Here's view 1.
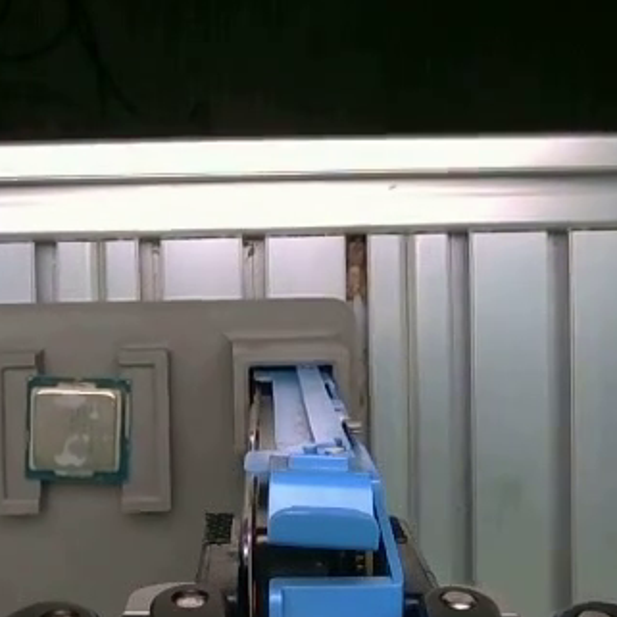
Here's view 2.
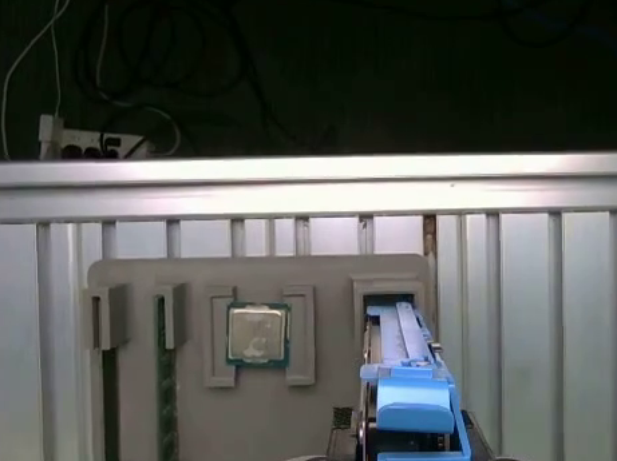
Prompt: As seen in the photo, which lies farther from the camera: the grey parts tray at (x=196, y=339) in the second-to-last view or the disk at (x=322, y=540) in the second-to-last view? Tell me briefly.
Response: The grey parts tray, by depth.

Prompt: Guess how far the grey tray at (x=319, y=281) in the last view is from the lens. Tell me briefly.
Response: Looks like 321 millimetres.

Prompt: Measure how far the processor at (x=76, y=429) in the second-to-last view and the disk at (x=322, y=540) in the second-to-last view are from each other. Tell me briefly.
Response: That's roughly 166 millimetres.

